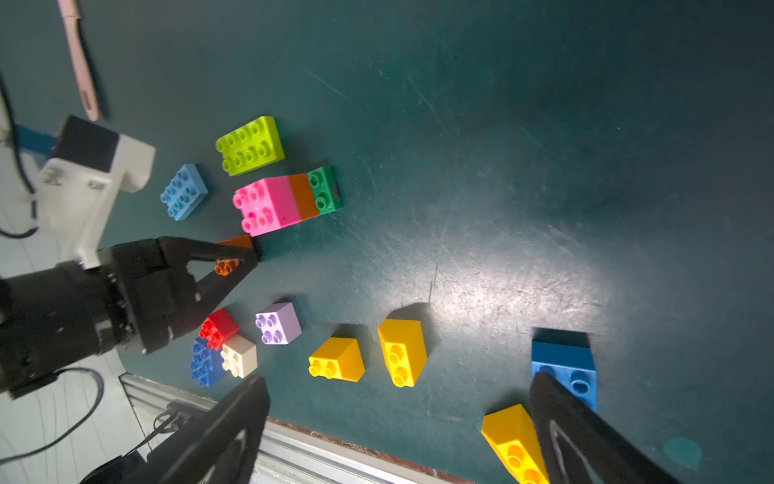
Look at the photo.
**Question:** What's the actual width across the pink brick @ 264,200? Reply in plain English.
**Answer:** My estimate is 1.5 inches.

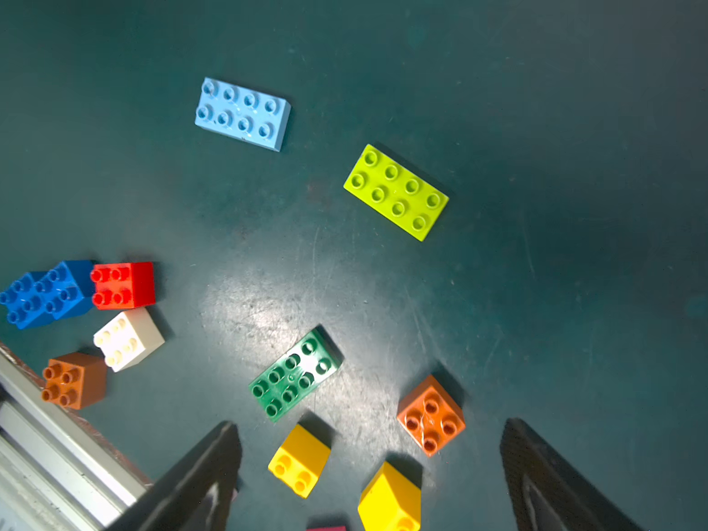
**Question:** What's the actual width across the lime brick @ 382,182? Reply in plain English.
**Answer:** My estimate is 1.2 inches.

